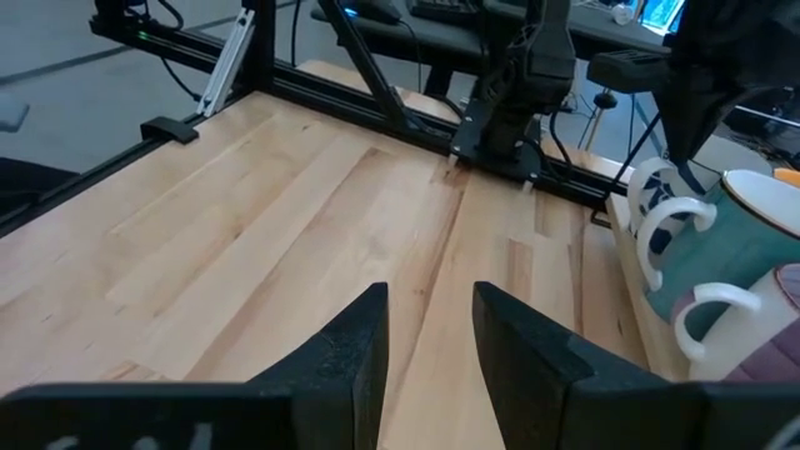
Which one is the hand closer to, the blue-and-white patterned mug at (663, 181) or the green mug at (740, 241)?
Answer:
the green mug
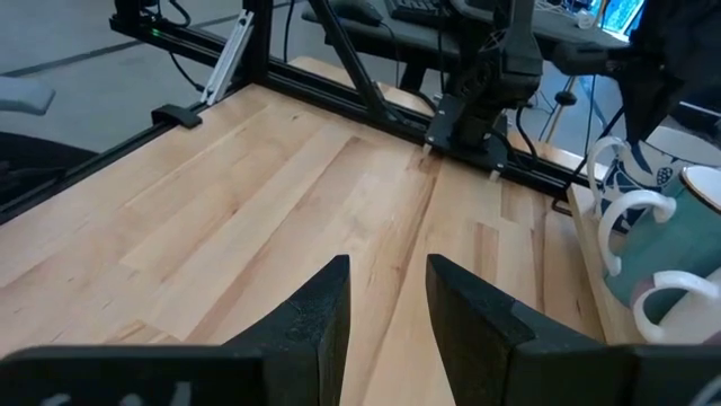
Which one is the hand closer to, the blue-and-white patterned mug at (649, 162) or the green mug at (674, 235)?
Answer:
the green mug
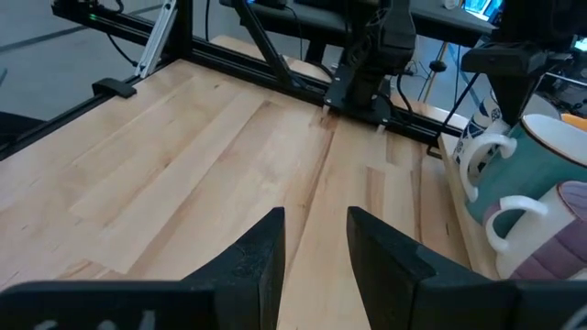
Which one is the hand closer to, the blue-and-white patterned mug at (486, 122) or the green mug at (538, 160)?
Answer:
the green mug
